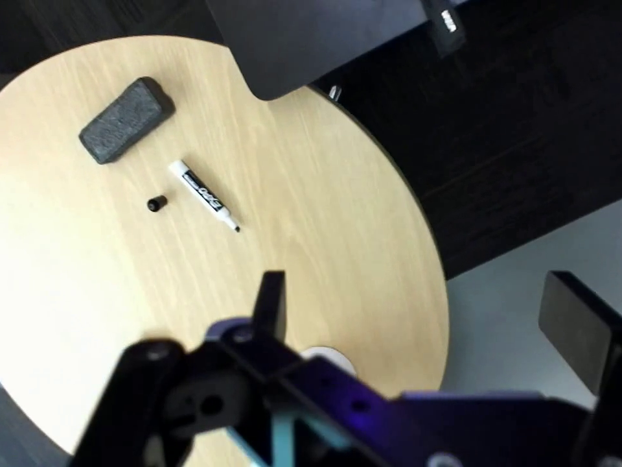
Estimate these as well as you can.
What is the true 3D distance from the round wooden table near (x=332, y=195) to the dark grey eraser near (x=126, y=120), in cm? I'd say 27.1 cm.
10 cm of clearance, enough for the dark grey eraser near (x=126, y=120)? yes
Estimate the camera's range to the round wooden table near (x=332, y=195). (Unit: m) Roughly 0.592 m.
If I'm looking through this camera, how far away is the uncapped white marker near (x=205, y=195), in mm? 612 mm or so.
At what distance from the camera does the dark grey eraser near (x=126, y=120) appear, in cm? Approximately 58.8 cm.
